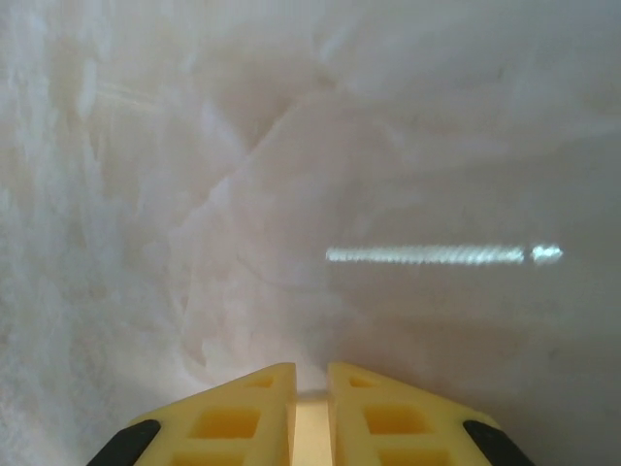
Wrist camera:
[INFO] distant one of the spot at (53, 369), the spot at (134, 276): the spot at (53, 369)
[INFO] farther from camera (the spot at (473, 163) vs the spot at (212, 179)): the spot at (212, 179)
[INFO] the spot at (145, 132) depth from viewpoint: 13.7 cm
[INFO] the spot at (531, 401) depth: 7.0 cm
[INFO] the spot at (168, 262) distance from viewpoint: 13.4 cm
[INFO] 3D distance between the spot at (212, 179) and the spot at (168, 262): 3.8 cm
